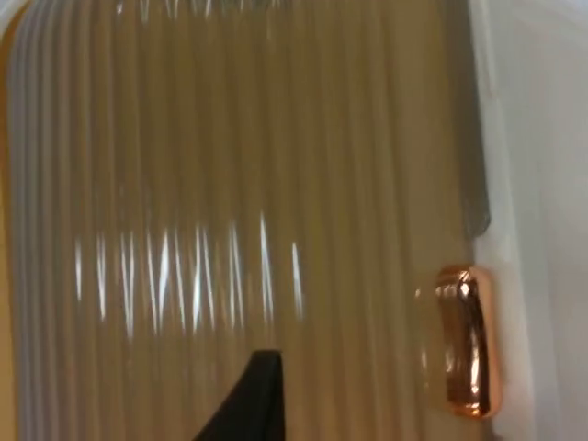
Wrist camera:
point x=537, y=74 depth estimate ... 21.7 cm
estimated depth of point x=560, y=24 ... 24.8 cm
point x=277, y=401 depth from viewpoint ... 9.8 cm
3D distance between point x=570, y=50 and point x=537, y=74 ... 4.1 cm
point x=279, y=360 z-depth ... 11.0 cm
